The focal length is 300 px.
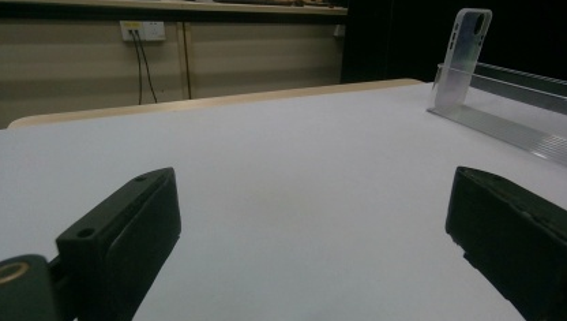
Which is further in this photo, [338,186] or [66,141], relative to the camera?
[66,141]

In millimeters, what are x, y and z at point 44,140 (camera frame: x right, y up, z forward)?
(-252, 22, 309)

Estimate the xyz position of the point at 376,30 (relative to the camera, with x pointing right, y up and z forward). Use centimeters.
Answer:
(42.1, 58.5, 133.1)

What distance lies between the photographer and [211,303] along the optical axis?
0.170m

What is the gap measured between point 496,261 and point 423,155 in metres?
0.292

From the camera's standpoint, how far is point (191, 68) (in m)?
1.454

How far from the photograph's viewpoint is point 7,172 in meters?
0.259

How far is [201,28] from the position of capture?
4.549 feet

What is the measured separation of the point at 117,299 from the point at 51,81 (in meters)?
1.458

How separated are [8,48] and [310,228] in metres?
1.380

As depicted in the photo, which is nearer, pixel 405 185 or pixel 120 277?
pixel 120 277

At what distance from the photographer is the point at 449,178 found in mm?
304

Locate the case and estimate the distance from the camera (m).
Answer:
(465,59), 0.440 m

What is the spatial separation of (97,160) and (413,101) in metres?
0.470

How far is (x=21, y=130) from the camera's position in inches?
12.74

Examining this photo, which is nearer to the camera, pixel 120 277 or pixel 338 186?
pixel 120 277

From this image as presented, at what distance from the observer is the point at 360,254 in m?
0.209

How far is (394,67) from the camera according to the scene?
4.329 ft
